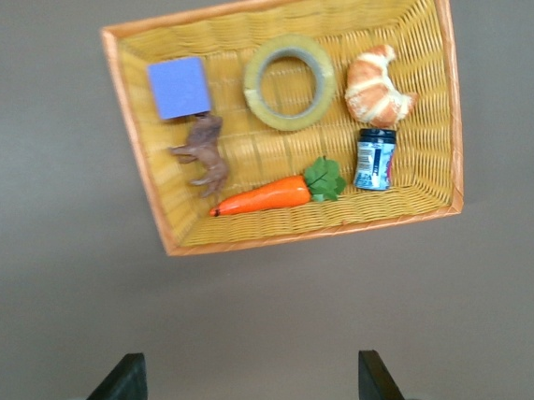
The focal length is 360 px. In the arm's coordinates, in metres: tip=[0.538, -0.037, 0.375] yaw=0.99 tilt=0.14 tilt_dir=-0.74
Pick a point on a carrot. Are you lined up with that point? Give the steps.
Carrot: at (272, 195)
Where the gripper would land: (272, 205)
Gap right in the picture ≈ 0.001 m
Gap up in the picture ≈ 0.014 m
Picture right, in the arm's axes = (cos(yaw), sin(yaw)) = (cos(0.99), sin(0.99)) = (0.549, 0.836)
Picture up, in the arm's axes = (-sin(yaw), cos(yaw)) = (-0.836, 0.549)
Move = gap right × picture right + gap up × picture up = 0.001 × (0.549, 0.836) + 0.014 × (-0.836, 0.549) = (-0.011, 0.009) m
Goal = tip + move = (0.538, -0.037) + (-0.011, 0.009) = (0.527, -0.028) m
Distance to move = √((-0.011)² + 0.009²) = 0.014 m
Lined up (within 0.02 m)? 0.014 < 0.02, so yes
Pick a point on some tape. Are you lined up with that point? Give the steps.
Tape: at (290, 82)
Where the gripper would land: (272, 205)
Gap right in the picture ≈ 0.026 m
Gap up in the picture ≈ 0.162 m
Picture right, in the arm's axes = (cos(yaw), sin(yaw)) = (cos(0.99), sin(0.99)) = (0.549, 0.836)
Picture up, in the arm's axes = (-sin(yaw), cos(yaw)) = (-0.836, 0.549)
Move = gap right × picture right + gap up × picture up = 0.026 × (0.549, 0.836) + 0.162 × (-0.836, 0.549) = (-0.121, 0.111) m
Goal = tip + move = (0.538, -0.037) + (-0.121, 0.111) = (0.417, 0.074) m
Distance to move = √((-0.121)² + 0.111²) = 0.164 m
Lined up (within 0.02 m)? 0.164 ≥ 0.02, so no
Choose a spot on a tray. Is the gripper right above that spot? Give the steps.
Tray: at (168, 185)
Where the gripper would land: (272, 205)
Gap right in the picture ≈ -0.134 m
Gap up in the picture ≈ 0.031 m
Picture right, in the arm's axes = (cos(yaw), sin(yaw)) = (cos(0.99), sin(0.99)) = (0.549, 0.836)
Picture up, in the arm's axes = (-sin(yaw), cos(yaw)) = (-0.836, 0.549)
Move = gap right × picture right + gap up × picture up = -0.134 × (0.549, 0.836) + 0.031 × (-0.836, 0.549) = (-0.099, -0.095) m
Goal = tip + move = (0.538, -0.037) + (-0.099, -0.095) = (0.439, -0.132) m
Distance to move = √((-0.099)² + (-0.095)²) = 0.137 m
Lined up (within 0.02 m)? 0.137 ≥ 0.02, so no
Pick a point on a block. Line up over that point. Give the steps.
Block: at (179, 88)
Where the gripper would land: (272, 205)
Gap right in the picture ≈ -0.103 m
Gap up in the picture ≈ 0.149 m
Picture right, in the arm's axes = (cos(yaw), sin(yaw)) = (cos(0.99), sin(0.99)) = (0.549, 0.836)
Picture up, in the arm's axes = (-sin(yaw), cos(yaw)) = (-0.836, 0.549)
Move = gap right × picture right + gap up × picture up = -0.103 × (0.549, 0.836) + 0.149 × (-0.836, 0.549) = (-0.181, -0.004) m
Goal = tip + move = (0.538, -0.037) + (-0.181, -0.004) = (0.357, -0.041) m
Distance to move = √((-0.181)² + (-0.004)²) = 0.181 m
Lined up before the move (within 0.02 m)? 0.181 ≥ 0.02, so no
